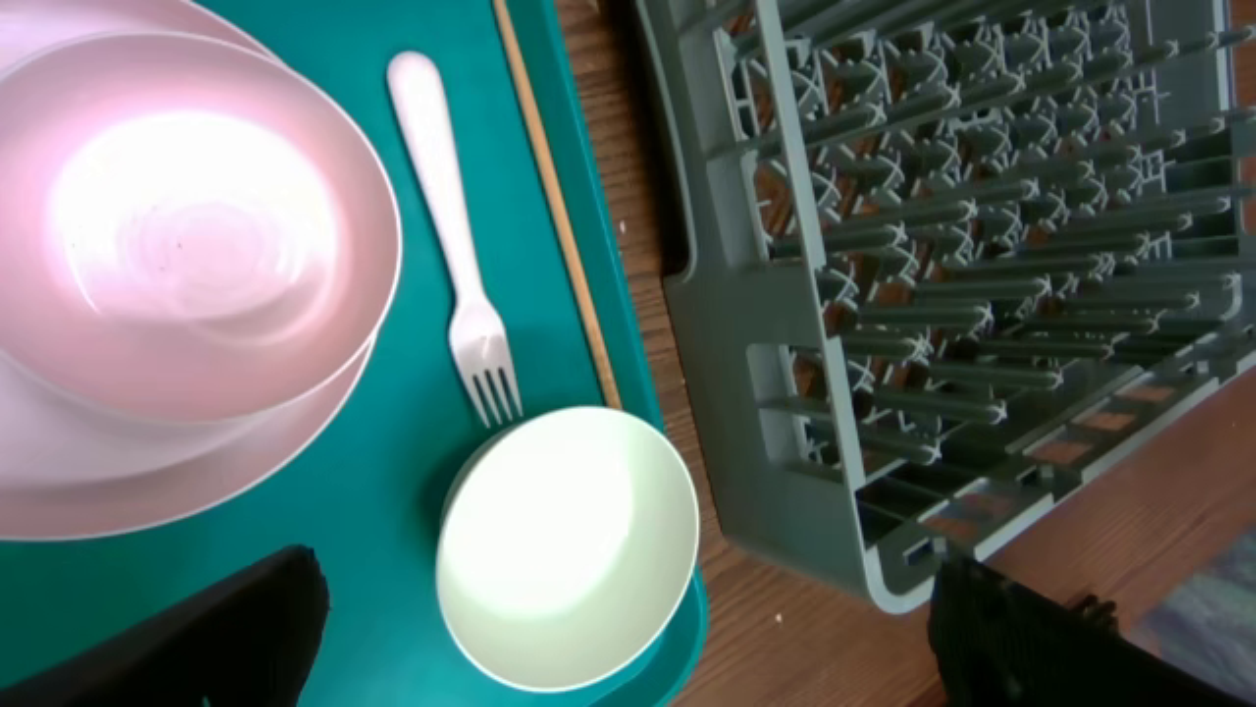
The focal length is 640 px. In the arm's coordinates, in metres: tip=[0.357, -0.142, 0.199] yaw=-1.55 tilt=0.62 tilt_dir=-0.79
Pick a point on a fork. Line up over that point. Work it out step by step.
Fork: at (420, 105)
Going straight down, the gripper lands at: (409, 414)
Gap right in the image ≈ 0.003 m
Gap up in the image ≈ 0.128 m
Image right, in the arm's axes = (cos(yaw), sin(yaw)) = (cos(-1.55), sin(-1.55)) = (0.021, -1.000)
Image up, in the arm's axes = (-sin(yaw), cos(yaw)) = (1.000, 0.021)
Move = gap right × image right + gap up × image up = 0.003 × (0.021, -1.000) + 0.128 × (1.000, 0.021) = (0.128, 0.000) m
Target = tip + move = (0.357, -0.142) + (0.128, 0.000) = (0.485, -0.142) m
Length of the move = √(0.128² + 0.000²) = 0.128 m
Lined up to begin with (within 0.02 m)? 0.128 ≥ 0.02, so no
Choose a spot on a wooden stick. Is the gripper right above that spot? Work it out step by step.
Wooden stick: at (538, 138)
Going straight down, the gripper lands at: (409, 414)
Gap right in the image ≈ 0.056 m
Gap up in the image ≈ 0.124 m
Image right, in the arm's axes = (cos(yaw), sin(yaw)) = (cos(-1.55), sin(-1.55)) = (0.021, -1.000)
Image up, in the arm's axes = (-sin(yaw), cos(yaw)) = (1.000, 0.021)
Move = gap right × image right + gap up × image up = 0.056 × (0.021, -1.000) + 0.124 × (1.000, 0.021) = (0.125, -0.053) m
Target = tip + move = (0.357, -0.142) + (0.125, -0.053) = (0.482, -0.195) m
Length of the move = √(0.125² + (-0.053)²) = 0.136 m
Lined up (within 0.02 m)? 0.136 ≥ 0.02, so no
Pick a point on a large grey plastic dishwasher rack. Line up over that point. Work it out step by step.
Large grey plastic dishwasher rack: at (962, 313)
Going straight down, the gripper lands at: (409, 414)
Gap right in the image ≈ 0.249 m
Gap up in the image ≈ 0.046 m
Image right, in the arm's axes = (cos(yaw), sin(yaw)) = (cos(-1.55), sin(-1.55)) = (0.021, -1.000)
Image up, in the arm's axes = (-sin(yaw), cos(yaw)) = (1.000, 0.021)
Move = gap right × image right + gap up × image up = 0.249 × (0.021, -1.000) + 0.046 × (1.000, 0.021) = (0.051, -0.248) m
Target = tip + move = (0.357, -0.142) + (0.051, -0.248) = (0.408, -0.390) m
Length of the move = √(0.051² + (-0.248)²) = 0.253 m
Lined up to begin with (within 0.02 m)? 0.253 ≥ 0.02, so no
